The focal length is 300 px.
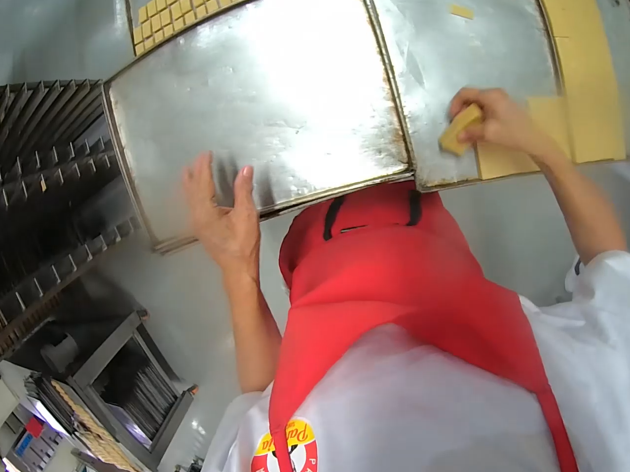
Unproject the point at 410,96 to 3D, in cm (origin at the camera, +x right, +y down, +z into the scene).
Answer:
(14.8, -22.8, 43.7)

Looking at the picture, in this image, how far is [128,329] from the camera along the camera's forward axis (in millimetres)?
1619

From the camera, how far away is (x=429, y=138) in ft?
1.51

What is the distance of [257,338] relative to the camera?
0.36m

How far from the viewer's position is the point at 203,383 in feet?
6.50

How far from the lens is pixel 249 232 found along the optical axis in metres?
0.34

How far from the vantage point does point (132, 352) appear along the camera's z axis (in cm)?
156.7

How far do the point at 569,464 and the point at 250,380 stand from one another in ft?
1.22

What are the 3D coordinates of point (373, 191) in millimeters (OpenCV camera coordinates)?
(120, -94, 624)

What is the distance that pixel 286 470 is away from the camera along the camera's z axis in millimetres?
172

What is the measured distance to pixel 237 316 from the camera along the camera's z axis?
0.36 meters

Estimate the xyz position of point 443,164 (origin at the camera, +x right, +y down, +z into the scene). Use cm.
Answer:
(21.3, -12.3, 47.1)

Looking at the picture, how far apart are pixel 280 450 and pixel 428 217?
1.664 ft

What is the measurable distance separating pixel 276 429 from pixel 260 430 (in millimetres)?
22

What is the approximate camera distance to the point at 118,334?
1.55 m
